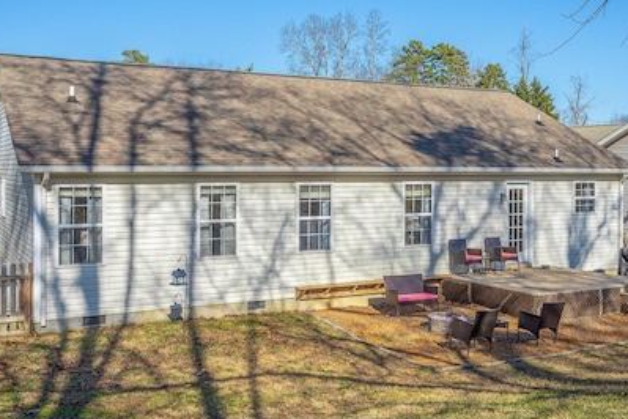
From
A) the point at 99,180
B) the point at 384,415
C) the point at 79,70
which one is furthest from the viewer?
the point at 79,70

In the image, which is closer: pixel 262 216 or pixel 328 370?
pixel 328 370

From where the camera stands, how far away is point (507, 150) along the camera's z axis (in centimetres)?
1866

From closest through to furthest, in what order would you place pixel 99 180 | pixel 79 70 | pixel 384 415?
1. pixel 384 415
2. pixel 99 180
3. pixel 79 70

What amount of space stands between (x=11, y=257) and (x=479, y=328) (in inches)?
424

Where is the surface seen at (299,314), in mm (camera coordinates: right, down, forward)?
(-308, 2242, 15035)

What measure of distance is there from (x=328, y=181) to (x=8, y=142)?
7449 millimetres

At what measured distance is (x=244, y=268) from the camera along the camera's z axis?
14.8 metres

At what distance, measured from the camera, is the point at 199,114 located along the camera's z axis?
16.1m

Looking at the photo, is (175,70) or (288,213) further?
(175,70)

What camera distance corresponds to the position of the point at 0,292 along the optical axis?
1272cm

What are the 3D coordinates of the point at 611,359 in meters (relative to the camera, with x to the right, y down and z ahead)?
(4.91, 2.47, 11.64)

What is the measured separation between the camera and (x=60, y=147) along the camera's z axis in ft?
42.6

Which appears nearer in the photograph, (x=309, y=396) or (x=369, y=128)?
(x=309, y=396)

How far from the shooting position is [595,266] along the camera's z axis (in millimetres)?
19882

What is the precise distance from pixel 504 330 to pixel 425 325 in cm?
152

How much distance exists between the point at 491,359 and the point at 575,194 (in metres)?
9.13

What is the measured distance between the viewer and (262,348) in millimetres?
12117

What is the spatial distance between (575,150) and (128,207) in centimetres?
1283

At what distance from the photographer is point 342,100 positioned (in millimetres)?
19307

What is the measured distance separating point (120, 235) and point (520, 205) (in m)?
10.5

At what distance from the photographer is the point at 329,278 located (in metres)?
15.8

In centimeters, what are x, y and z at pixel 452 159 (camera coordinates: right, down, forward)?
(345, -125, 1716)
